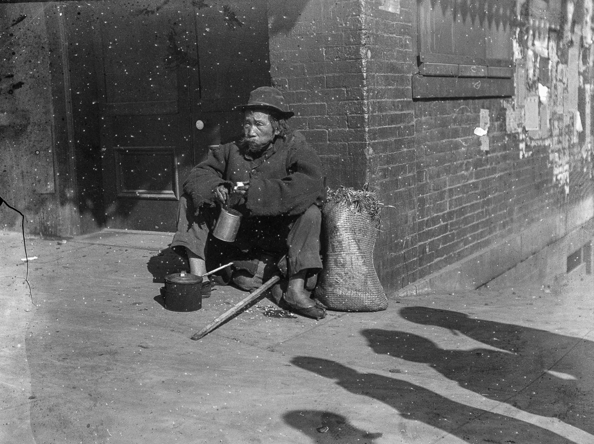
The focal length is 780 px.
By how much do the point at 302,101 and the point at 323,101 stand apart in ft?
0.60

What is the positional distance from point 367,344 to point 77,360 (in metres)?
1.75

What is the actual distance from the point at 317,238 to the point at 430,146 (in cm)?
201

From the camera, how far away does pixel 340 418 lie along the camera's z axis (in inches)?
144

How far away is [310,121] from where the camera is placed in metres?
5.93

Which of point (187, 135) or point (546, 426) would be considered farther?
point (187, 135)

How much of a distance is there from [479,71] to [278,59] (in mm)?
2808

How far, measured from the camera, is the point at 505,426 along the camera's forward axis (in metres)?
3.60

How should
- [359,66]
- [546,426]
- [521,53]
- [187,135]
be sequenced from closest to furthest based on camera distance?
[546,426] < [359,66] < [187,135] < [521,53]

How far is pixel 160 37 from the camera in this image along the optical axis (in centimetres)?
758

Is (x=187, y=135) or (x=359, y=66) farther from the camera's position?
(x=187, y=135)

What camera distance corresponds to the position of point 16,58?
7781 millimetres

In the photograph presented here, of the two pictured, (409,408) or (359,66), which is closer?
(409,408)

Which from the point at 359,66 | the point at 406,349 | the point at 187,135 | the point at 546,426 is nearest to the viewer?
the point at 546,426

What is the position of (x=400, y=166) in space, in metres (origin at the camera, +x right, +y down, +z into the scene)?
(0.83, -0.44, 6.28)

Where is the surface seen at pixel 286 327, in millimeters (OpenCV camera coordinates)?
(-67, 698, 5176)

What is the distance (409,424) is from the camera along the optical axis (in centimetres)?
359

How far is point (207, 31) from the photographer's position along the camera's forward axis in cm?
734

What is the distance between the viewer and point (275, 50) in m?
6.00

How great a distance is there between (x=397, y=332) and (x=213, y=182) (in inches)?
64.8

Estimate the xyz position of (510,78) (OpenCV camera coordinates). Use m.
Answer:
(2.44, -1.64, 8.92)

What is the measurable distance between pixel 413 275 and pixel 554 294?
7.34 feet

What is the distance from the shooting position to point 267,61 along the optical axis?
707 centimetres
